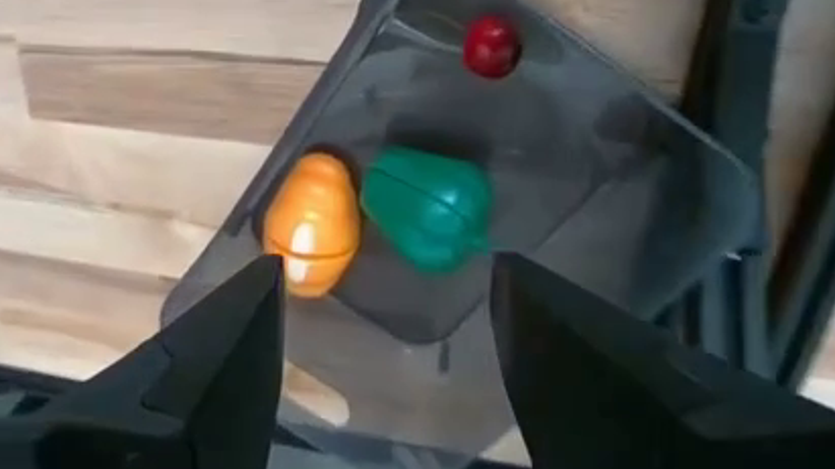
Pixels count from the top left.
Q: If I put my fingers on the right side of the orange fruit @ (311, 226), from the camera's view, are they between the orange fruit @ (311, 226) and the tupperware?
A: yes
Q: Rotating the picture 90 degrees counterclockwise, which would sit farther left, the red berry or the tupperware?
A: the red berry
Q: Going sideways from the left border of the picture to the red berry, would the path cross the orange fruit @ (311, 226)'s horizontal position?
A: yes
